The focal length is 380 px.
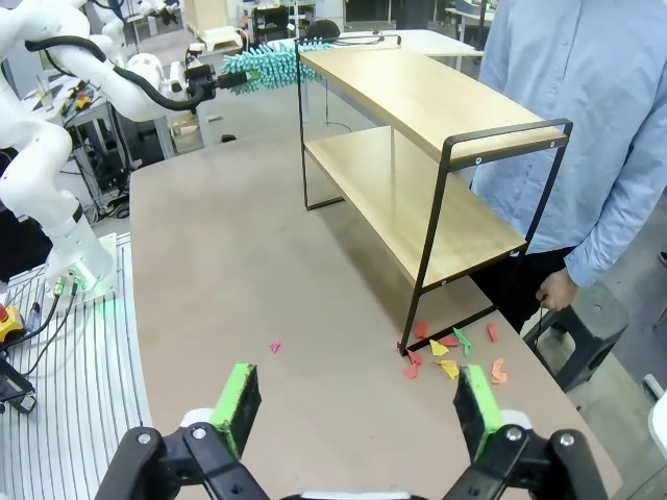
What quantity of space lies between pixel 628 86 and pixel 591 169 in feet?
0.528

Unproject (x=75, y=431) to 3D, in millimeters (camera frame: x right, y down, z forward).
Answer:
(-489, 333, 579)

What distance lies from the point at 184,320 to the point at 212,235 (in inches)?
8.87

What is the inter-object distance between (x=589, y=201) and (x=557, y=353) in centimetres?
98.2

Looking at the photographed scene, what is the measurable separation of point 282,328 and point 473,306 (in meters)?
0.313

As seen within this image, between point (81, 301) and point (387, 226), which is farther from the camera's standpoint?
point (81, 301)

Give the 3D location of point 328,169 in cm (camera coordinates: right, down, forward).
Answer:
(0.6, -15.5, 62.5)

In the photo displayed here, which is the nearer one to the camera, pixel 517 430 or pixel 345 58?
pixel 517 430

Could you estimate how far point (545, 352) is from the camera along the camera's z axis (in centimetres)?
128.6

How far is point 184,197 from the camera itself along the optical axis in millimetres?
935

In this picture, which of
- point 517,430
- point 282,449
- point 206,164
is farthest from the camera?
point 206,164

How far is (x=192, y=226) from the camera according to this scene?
84.3cm

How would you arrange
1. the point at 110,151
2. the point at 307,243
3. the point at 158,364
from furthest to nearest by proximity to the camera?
1. the point at 110,151
2. the point at 307,243
3. the point at 158,364

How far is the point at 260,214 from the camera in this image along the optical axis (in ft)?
2.738

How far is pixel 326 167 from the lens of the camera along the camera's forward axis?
2.066 feet

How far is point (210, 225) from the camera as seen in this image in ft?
2.747

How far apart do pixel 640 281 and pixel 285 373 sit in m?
1.927

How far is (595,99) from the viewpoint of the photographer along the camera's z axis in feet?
1.367

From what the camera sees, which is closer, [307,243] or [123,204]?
[307,243]

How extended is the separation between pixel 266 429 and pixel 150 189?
78.6 cm

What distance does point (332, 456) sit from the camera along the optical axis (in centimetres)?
45.1

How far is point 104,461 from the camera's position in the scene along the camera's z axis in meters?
0.537

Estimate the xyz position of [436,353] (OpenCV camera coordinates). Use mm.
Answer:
(163, 135, 534)
